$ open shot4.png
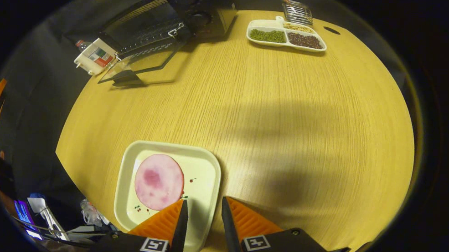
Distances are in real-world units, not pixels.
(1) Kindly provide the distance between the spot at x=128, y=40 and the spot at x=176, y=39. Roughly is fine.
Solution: 0.17 m
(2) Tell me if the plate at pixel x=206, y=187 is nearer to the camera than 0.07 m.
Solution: No
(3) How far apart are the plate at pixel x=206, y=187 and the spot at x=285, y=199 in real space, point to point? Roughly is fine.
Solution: 0.09 m
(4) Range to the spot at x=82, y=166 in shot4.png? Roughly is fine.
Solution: 0.21 m
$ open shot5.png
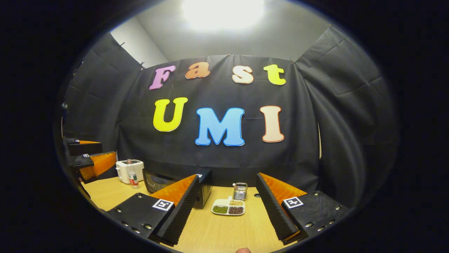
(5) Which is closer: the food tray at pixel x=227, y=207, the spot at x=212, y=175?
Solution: The food tray at pixel x=227, y=207
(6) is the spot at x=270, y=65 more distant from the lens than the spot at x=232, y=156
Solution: Yes
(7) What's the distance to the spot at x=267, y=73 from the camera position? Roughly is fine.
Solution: 0.85 m
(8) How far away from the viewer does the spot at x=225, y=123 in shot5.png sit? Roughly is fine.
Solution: 0.76 m
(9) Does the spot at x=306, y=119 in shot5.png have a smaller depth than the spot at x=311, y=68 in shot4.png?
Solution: No
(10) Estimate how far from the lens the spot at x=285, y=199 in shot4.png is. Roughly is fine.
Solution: 0.12 m
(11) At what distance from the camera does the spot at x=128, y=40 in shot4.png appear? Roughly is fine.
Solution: 0.26 m
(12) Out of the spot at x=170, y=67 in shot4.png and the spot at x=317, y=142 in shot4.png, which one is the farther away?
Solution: The spot at x=170, y=67 in shot4.png
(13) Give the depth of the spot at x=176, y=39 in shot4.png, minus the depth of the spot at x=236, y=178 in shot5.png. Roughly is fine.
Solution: -0.46 m
